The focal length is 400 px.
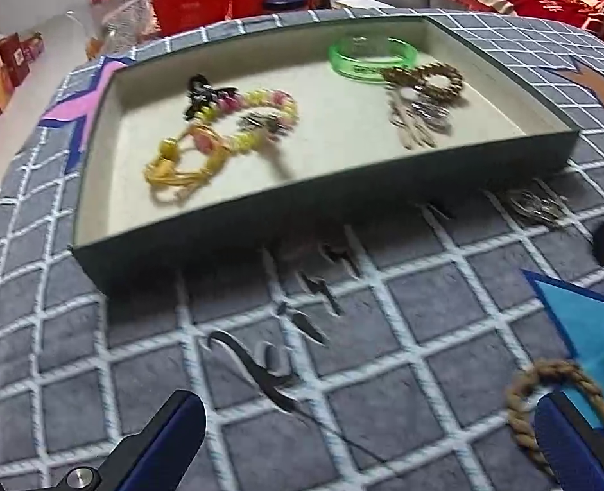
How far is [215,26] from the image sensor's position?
41.2 cm

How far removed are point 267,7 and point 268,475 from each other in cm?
77.1

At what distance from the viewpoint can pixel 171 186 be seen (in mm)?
225

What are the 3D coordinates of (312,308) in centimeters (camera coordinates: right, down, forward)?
(0.4, 2.7, 16.7)

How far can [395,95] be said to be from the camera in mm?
268

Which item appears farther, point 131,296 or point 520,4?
point 520,4

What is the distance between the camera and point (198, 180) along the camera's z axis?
220 mm

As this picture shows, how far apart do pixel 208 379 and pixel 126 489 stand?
0.08m

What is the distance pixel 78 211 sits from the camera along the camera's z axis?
0.569 feet

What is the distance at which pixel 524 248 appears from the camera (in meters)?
0.18

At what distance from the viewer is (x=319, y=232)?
7.64 inches

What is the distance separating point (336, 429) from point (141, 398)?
0.08 meters

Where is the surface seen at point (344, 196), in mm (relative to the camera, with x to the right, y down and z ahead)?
(19, -23, 182)

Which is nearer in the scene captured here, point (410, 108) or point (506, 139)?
point (506, 139)

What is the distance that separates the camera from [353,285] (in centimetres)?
17.2

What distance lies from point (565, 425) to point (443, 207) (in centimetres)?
14.2

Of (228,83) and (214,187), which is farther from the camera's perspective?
(228,83)

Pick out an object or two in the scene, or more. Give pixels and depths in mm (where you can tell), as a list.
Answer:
- yellow tie (171, 167)
- braided rope bracelet (518, 405)
- beaded bracelet (260, 110)
- silver heart charm (537, 207): 196 mm
- green bangle (373, 58)
- pink star (81, 108): 324 mm
